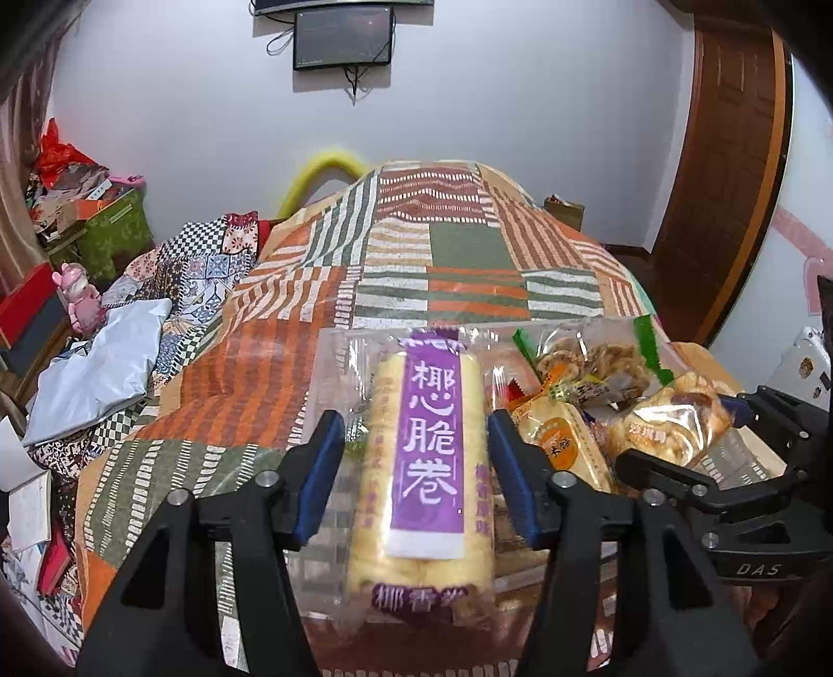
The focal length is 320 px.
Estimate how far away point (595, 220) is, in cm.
169.5
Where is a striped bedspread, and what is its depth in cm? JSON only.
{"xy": [420, 243], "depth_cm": 41.9}
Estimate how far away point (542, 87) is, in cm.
111.5
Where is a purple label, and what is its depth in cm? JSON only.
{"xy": [426, 490], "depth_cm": 8.8}
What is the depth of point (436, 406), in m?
0.11
